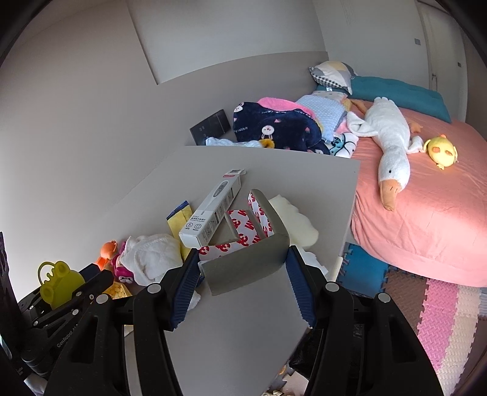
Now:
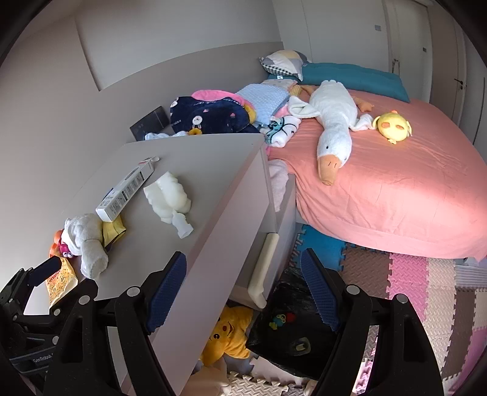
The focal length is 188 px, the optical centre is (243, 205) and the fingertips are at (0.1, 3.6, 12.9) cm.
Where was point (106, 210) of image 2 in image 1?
[198, 237]
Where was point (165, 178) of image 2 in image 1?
[283, 204]
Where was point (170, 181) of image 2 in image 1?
[292, 209]
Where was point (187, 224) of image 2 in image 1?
[320, 265]
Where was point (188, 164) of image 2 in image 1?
[287, 185]
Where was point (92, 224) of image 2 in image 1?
[173, 252]
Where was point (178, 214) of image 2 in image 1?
[306, 252]
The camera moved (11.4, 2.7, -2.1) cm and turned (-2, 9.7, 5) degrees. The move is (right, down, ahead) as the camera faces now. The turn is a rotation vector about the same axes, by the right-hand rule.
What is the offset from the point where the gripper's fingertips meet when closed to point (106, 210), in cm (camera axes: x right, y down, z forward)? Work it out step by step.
Match in image 1: (198, 237)
Lens distortion: too large to triangulate
Depth by eye ≈ 21.4 cm
Right of the camera ≈ -19.5 cm
Down from the camera ≈ 0.8 cm
From the fingertips = (right, down, depth) - fingertips = (-19.5, 0.8, 21.4) - (0.1, 3.6, 12.9) = (-19.6, -2.8, 8.5) cm
Would the fingertips close on that exact spot? no
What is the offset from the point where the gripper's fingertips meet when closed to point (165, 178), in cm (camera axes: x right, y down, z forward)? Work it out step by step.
Match in image 1: (283, 204)
Lens distortion: too large to triangulate
Depth by eye ≈ 24.2 cm
Right of the camera ≈ -10.9 cm
Down from the camera ≈ -3.6 cm
From the fingertips = (right, down, depth) - fingertips = (-10.9, -3.6, 24.2) - (0.1, 3.6, 12.9) = (-11.0, -7.2, 11.3) cm
Would the fingertips close on that exact spot? no
